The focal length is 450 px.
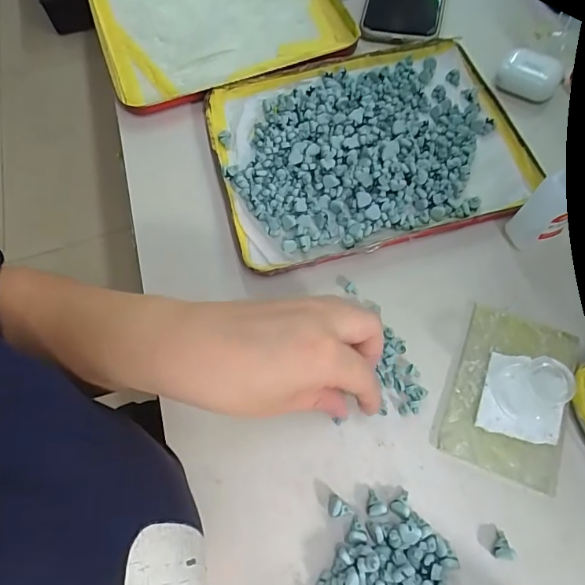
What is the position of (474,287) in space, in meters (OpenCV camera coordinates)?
(0.134, -0.004, 0.332)

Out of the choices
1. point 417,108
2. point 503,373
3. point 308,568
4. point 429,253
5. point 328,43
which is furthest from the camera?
point 328,43

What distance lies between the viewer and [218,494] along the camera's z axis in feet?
0.905

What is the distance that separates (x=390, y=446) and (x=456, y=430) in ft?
0.141

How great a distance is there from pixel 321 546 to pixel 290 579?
2.5 cm

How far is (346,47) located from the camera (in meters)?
0.443

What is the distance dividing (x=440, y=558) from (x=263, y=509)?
0.104 metres

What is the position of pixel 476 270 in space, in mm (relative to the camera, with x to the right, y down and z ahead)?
(139, -17, 339)

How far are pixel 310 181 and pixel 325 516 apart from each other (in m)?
0.244

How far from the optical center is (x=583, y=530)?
26.2 cm

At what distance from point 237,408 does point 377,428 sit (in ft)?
0.351

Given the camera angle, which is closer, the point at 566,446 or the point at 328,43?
the point at 566,446

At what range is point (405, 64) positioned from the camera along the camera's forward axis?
425mm

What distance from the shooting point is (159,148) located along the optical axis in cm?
42.6

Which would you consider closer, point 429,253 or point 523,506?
point 523,506

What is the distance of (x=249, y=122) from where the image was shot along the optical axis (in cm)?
40.4

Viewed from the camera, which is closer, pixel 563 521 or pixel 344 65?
pixel 563 521

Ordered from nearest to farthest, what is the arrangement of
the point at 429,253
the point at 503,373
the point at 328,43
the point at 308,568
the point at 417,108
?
1. the point at 308,568
2. the point at 503,373
3. the point at 429,253
4. the point at 417,108
5. the point at 328,43

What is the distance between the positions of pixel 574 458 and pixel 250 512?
0.201 meters

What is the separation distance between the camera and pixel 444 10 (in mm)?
448

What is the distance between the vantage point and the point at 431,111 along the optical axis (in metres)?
0.402

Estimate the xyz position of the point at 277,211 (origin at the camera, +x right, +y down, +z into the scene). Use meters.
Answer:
(-0.011, -0.063, 0.354)

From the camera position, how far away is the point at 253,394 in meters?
0.223
